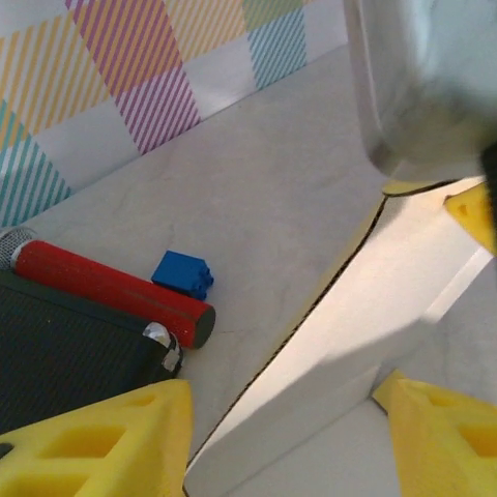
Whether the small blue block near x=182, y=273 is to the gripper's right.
nope
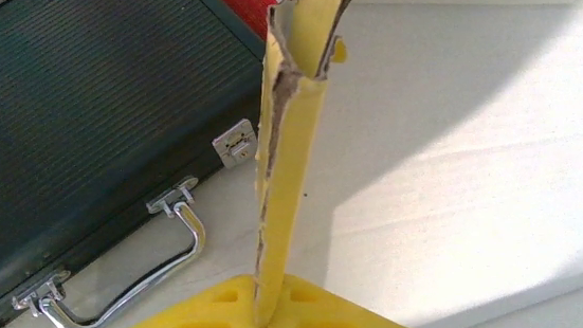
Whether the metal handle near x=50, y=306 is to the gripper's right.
nope
